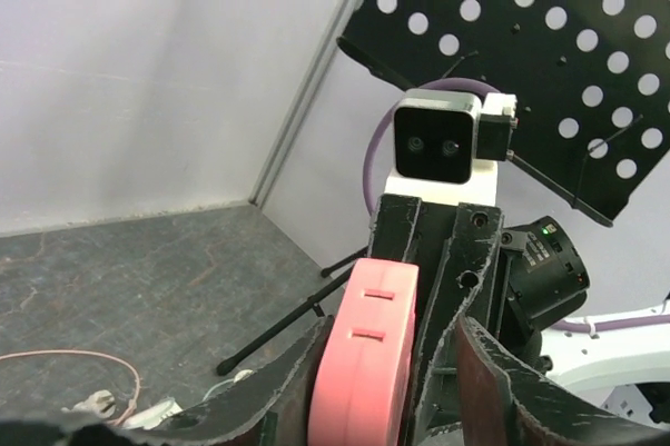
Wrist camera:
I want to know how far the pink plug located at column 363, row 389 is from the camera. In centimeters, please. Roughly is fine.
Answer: 10
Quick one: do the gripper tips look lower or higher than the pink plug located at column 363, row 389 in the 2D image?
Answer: higher
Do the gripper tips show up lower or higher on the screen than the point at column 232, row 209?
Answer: lower
